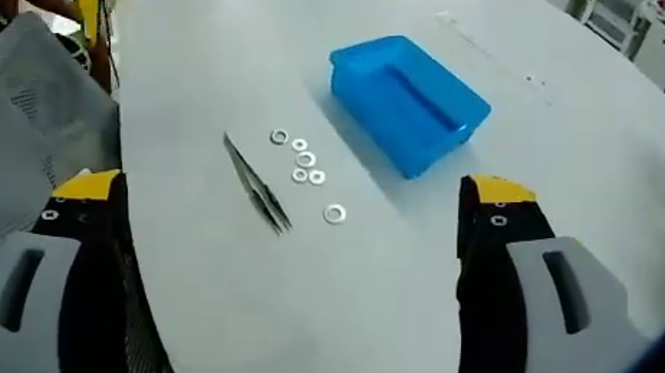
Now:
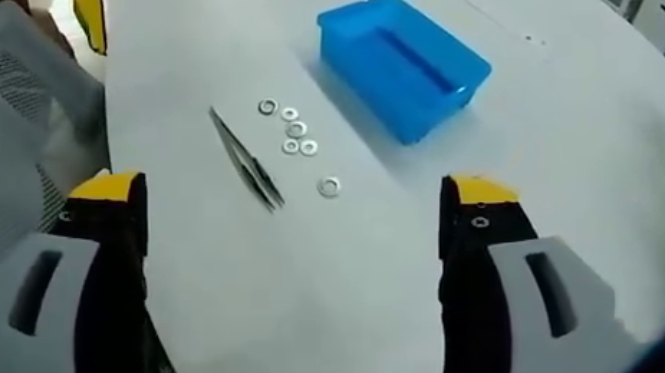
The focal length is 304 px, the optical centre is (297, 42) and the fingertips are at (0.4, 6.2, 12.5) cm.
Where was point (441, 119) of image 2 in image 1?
[441, 155]
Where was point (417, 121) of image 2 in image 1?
[419, 156]
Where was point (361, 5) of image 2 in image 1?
[372, 44]
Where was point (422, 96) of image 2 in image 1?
[426, 133]
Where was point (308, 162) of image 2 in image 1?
[315, 191]
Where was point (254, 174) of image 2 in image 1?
[265, 200]
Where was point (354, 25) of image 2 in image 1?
[364, 62]
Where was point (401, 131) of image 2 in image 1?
[404, 165]
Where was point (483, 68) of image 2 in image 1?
[483, 108]
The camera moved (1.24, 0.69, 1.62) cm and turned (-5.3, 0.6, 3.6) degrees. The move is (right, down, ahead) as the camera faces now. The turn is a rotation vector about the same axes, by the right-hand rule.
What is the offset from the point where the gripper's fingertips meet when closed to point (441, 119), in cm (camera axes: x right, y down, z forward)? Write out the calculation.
Same point in image 1: (441, 155)
Lens distortion: too large to triangulate
Depth ≈ 25.9 cm
Right of the camera ≈ 13.7 cm
Down from the camera ≈ 7.3 cm
From the fingertips = (right, down, depth) - fingertips = (13.7, 7.3, 25.9) - (0.4, 6.2, 12.5) = (13.3, 1.1, 13.4) cm
Is that point where the fingertips would close? no
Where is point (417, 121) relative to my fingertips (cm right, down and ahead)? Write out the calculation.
Same point in image 1: (419, 156)
Lens distortion: too large to triangulate
Depth ≈ 23.6 cm
Right of the camera ≈ 10.1 cm
Down from the camera ≈ 6.6 cm
From the fingertips = (right, down, depth) - fingertips = (10.1, 6.6, 23.6) - (0.4, 6.2, 12.5) = (9.7, 0.4, 11.1) cm
Is that point where the fingertips would close? no
